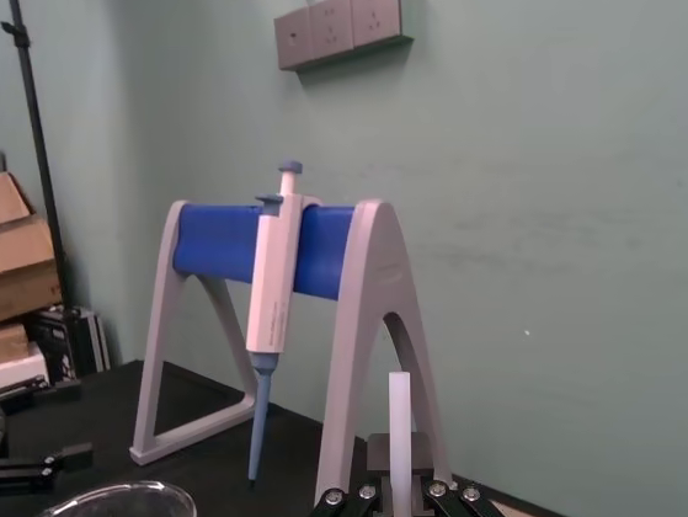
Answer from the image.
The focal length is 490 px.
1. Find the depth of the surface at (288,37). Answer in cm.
approx. 82.9 cm
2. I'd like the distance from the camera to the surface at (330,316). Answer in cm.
approx. 90.7 cm
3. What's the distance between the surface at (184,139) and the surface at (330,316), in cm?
approx. 57.1 cm
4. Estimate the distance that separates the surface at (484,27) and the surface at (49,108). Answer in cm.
approx. 150.1 cm
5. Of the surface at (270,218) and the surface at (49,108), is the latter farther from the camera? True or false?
true
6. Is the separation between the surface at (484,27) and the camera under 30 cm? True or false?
false
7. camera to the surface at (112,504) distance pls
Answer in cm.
approx. 28.1 cm
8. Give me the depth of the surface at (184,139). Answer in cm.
approx. 114.9 cm
